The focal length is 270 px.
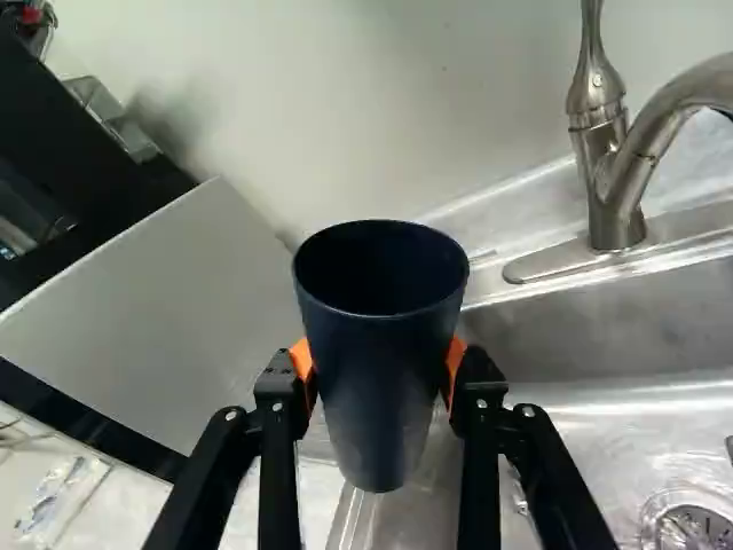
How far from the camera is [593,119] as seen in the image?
0.804 feet

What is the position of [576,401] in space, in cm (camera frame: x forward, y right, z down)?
(39.2, 28.8, 16.8)

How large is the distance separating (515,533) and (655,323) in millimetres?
306

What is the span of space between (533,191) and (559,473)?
0.390 metres

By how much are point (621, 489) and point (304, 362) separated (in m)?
0.418

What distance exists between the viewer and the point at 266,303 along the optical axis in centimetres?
45.6

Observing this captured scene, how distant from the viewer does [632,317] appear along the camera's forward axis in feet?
1.053

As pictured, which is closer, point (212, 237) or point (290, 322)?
point (212, 237)

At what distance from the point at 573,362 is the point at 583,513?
0.367m

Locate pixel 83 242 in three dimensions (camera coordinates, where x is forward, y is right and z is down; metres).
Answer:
(0.312, -0.343, -0.050)

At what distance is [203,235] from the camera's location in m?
0.397

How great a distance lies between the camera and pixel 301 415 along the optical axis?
0.446 ft

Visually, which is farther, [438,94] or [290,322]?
[290,322]

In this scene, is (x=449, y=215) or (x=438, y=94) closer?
(x=438, y=94)

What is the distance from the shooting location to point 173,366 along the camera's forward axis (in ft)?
1.081

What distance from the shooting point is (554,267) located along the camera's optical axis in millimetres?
349

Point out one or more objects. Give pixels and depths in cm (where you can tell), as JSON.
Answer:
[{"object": "cup", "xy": [388, 391]}, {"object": "faucet", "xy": [613, 189], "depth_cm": 26.1}]

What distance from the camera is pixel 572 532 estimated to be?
78 mm
